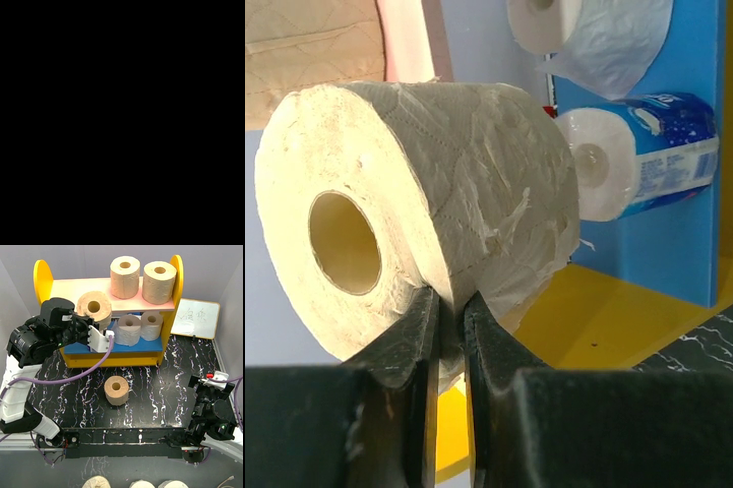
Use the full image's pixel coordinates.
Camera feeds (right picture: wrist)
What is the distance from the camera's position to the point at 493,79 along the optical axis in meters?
0.70

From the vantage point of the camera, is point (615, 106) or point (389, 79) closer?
point (389, 79)

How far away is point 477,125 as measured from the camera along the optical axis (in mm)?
143

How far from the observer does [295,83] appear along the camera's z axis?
0.24 meters

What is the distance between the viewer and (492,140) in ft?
0.48

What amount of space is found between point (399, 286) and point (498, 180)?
0.167 ft

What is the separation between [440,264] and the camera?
122 millimetres

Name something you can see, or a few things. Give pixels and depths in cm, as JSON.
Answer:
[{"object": "fat held tan roll", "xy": [416, 214], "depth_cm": 12.0}, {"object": "blue-wrapped roll", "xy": [639, 153], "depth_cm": 31.0}]

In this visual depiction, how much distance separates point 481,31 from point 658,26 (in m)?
0.38

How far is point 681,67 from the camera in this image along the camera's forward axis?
373 millimetres

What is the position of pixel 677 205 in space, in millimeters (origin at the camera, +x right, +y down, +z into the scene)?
(191, -39, 419)

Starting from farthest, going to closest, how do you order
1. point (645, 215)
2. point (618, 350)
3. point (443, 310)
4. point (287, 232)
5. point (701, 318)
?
1. point (645, 215)
2. point (701, 318)
3. point (618, 350)
4. point (287, 232)
5. point (443, 310)

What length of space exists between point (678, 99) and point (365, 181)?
12.50 inches

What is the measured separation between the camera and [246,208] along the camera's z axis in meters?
0.55

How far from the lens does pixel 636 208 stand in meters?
0.34

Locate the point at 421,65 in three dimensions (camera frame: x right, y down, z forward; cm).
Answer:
(-3.9, -10.3, 22.7)

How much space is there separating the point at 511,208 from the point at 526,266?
26mm

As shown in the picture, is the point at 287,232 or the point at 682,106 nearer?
the point at 287,232
